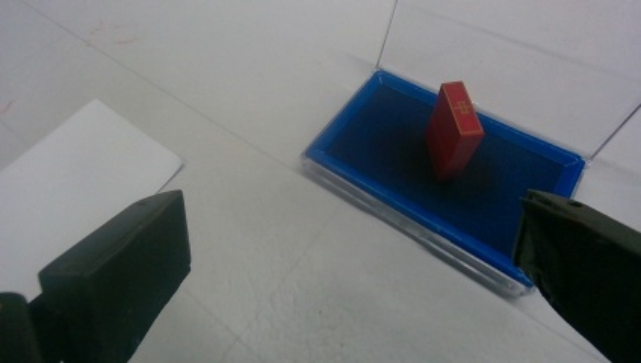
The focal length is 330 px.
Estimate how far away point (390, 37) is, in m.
0.263
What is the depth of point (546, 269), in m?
0.079
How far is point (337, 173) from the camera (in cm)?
18.8
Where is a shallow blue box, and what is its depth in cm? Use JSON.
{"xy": [366, 156], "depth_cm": 19.2}
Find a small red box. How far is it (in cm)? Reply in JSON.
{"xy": [455, 133], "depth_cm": 14.7}
